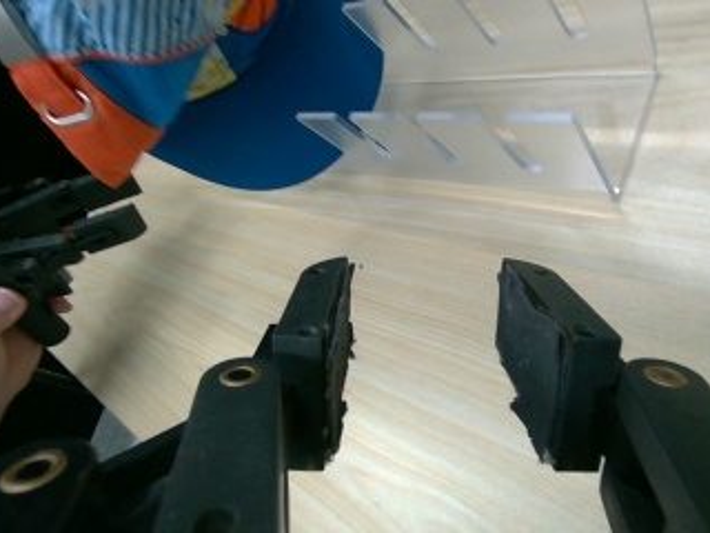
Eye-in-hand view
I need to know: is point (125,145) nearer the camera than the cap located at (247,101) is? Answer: yes
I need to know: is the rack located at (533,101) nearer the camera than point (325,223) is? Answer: yes
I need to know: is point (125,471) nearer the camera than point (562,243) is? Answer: yes
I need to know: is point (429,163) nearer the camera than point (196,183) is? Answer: yes
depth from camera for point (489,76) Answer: 10.2 inches
